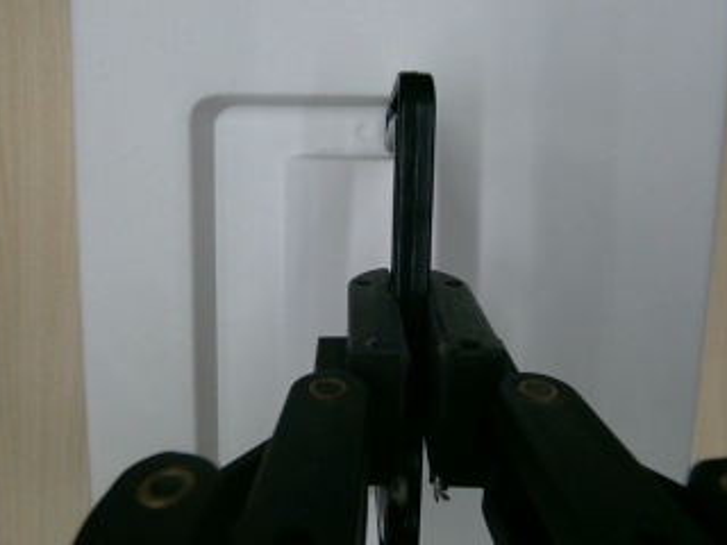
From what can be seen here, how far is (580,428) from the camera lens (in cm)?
6.4

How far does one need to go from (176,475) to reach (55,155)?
308 mm

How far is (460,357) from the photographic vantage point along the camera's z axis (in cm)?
7.6

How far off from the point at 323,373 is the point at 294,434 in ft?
0.046

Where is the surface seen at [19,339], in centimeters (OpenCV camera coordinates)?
(-21.5, 4.2, 30.1)

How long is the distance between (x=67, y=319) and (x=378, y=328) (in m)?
0.288

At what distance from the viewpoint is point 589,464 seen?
5.8 centimetres

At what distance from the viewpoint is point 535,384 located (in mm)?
74

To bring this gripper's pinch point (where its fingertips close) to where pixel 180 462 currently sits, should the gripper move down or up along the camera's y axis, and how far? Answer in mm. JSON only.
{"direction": "down", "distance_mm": 16}

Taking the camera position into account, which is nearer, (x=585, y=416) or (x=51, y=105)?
(x=585, y=416)

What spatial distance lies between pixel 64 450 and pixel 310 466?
321 millimetres

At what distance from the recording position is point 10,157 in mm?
296

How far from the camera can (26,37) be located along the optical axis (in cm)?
29.3

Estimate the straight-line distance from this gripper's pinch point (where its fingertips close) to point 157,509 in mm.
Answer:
70

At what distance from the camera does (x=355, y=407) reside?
0.225 feet

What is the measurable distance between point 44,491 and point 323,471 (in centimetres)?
33.9

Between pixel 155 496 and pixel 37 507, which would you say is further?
pixel 37 507

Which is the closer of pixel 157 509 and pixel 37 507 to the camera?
pixel 157 509

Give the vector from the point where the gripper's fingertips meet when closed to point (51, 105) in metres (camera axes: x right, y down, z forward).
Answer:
(-0.198, -0.109, 0.183)

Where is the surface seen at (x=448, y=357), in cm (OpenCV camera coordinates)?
(1.3, 1.3, 7.6)

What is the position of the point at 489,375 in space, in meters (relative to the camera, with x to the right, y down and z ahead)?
(0.019, 0.016, 0.076)

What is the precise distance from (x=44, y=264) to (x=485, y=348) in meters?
0.312

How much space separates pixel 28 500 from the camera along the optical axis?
306 mm

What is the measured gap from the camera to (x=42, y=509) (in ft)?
1.007

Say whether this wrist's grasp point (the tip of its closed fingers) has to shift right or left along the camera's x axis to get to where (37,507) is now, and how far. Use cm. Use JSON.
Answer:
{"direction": "left", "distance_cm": 21.3}
